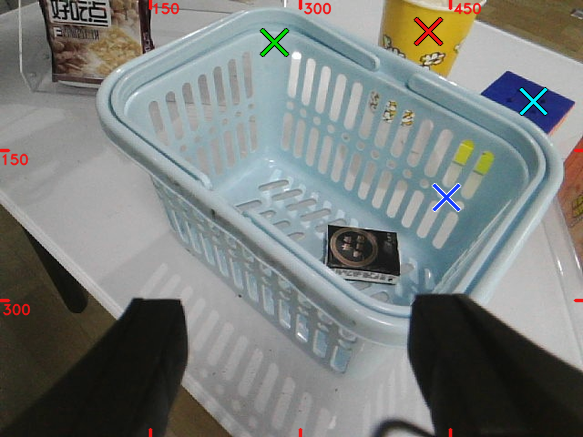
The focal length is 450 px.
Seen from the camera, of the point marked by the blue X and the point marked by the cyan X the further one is the point marked by the cyan X.
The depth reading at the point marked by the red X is 503 millimetres.
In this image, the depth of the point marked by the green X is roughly 445 millimetres.
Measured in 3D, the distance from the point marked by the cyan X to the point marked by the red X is 152 millimetres.
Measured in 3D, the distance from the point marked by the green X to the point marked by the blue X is 224 millimetres.
